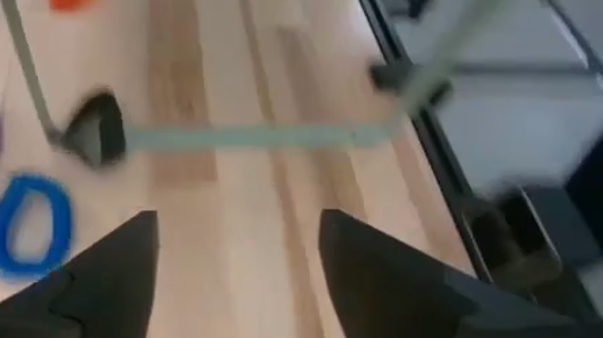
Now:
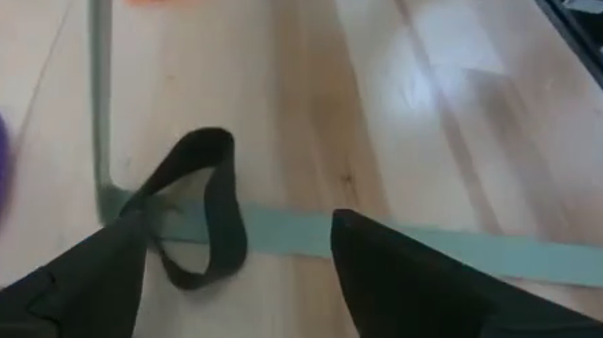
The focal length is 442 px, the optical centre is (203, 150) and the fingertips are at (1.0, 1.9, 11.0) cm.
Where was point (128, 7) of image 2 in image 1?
[54, 18]
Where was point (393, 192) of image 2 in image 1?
[214, 109]
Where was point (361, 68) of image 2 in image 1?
[205, 38]
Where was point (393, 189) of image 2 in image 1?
[214, 107]
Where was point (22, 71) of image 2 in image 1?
out of view
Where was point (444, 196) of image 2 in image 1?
[245, 106]
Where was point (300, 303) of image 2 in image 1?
[156, 171]
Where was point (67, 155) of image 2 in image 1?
[28, 115]
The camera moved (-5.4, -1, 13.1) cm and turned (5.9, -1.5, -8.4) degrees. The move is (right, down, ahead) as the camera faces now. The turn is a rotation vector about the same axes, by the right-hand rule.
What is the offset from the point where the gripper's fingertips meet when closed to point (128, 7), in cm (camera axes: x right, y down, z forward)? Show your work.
Same point in image 1: (54, 18)
Lens distortion: small
With the camera's turn undone = (54, 18) rotated by (-5.9, 1.5, 8.4) degrees = (87, 48)
Parallax in x = 87 − 128 = -41 px
Pixels from centre = 87 − 203 = -116 px
Depth = (focal length × move right − pixels from centre × move ahead) ÷ parallax = (442 × (-5.4) − (-116) × 13.1) ÷ (-41) = (-2386.8 − (-1519.6)) ÷ (-41) = -867.2 ÷ (-41) = 21.2 cm
Right of the camera = (x − centre x) × depth ÷ focal length = (128 − 203) × 21.2 ÷ 442 = -3.6 cm
Down from the camera = (y − centre y) × depth ÷ focal length = (7 − 150) × 21.2 ÷ 442 = -6.9 cm
From the fingertips = (right, down, depth) − fingertips = (-3.6, -6.9, 21.2) − (1.0, 1.9, 11.0) = (-4.6, -8.8, 10.2) cm
Is that point where the fingertips would close? no
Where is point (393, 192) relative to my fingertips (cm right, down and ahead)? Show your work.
Same point in image 1: (214, 109)
Lens distortion: small
With the camera's turn undone = (214, 109) rotated by (-5.9, 1.5, 8.4) degrees = (228, 157)
Parallax in x = 228 − 393 = -165 px
Pixels from centre = 228 − 203 = 25 px
Depth = (focal length × move right − pixels from centre × move ahead) ÷ parallax = (442 × (-5.4) − 25 × 13.1) ÷ (-165) = (-2386.8 − 327.5) ÷ (-165) = -2714.3 ÷ (-165) = 16.5 cm
Right of the camera = (x − centre x) × depth ÷ focal length = (393 − 203) × 16.5 ÷ 442 = 7.1 cm
Down from the camera = (y − centre y) × depth ÷ focal length = (192 − 150) × 16.5 ÷ 442 = 1.6 cm
From the fingertips = (right, down, depth) − fingertips = (7.1, 1.6, 16.5) − (1.0, 1.9, 11.0) = (6.1, -0.3, 5.5) cm
Is that point where the fingertips would close? no
